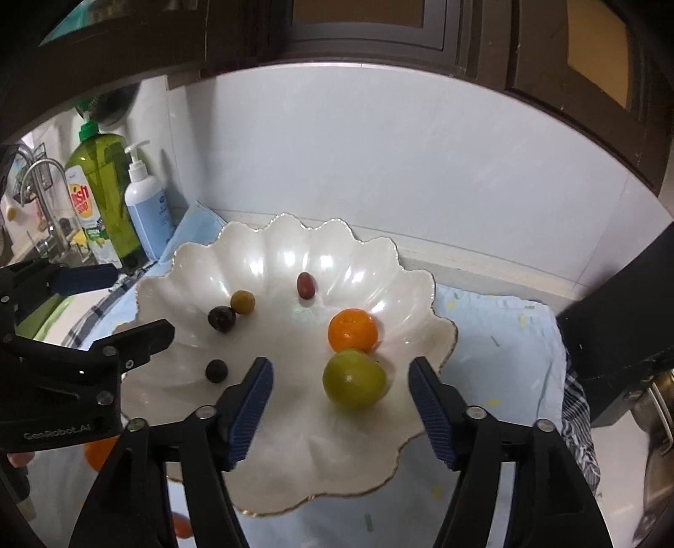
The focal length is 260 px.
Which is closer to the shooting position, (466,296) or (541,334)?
(541,334)

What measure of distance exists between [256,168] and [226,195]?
0.214 feet

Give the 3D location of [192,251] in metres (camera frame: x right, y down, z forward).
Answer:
(-0.160, -0.042, 0.246)

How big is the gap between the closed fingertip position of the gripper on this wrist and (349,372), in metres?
0.05

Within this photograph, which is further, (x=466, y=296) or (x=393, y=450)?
(x=466, y=296)

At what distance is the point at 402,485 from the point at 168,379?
0.21 meters

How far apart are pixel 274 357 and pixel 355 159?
0.691 ft

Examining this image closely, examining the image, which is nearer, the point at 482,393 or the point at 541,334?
the point at 482,393

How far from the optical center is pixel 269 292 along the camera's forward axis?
0.928ft

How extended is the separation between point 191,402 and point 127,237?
27.5 cm

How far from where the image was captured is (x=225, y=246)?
0.27 m

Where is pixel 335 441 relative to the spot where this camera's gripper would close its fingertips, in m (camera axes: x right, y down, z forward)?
(-0.005, 0.074, 0.037)

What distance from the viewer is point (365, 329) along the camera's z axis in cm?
21.6

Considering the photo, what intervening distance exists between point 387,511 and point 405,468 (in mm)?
39

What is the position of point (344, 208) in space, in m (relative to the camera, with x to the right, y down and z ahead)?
(0.005, -0.092, 0.286)

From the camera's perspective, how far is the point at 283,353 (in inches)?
9.18

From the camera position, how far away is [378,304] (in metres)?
0.25

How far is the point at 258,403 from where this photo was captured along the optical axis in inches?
3.62

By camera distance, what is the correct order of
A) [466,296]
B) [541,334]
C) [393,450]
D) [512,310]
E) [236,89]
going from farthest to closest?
[466,296]
[512,310]
[541,334]
[236,89]
[393,450]

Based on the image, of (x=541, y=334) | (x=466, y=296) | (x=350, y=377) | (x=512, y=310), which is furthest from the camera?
(x=466, y=296)

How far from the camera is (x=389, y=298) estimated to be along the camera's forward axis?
0.25 meters

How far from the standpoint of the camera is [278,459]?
0.493 ft

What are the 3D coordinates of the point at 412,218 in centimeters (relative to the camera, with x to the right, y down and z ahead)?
(8.0, -8.0, 27.4)

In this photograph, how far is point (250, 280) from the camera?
285mm

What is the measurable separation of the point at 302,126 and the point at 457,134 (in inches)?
6.06

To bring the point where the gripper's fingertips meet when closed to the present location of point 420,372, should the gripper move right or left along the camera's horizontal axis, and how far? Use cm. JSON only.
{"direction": "right", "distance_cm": 3.2}

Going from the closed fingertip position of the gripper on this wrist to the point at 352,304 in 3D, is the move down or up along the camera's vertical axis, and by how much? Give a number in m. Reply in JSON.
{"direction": "up", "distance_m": 0.021}
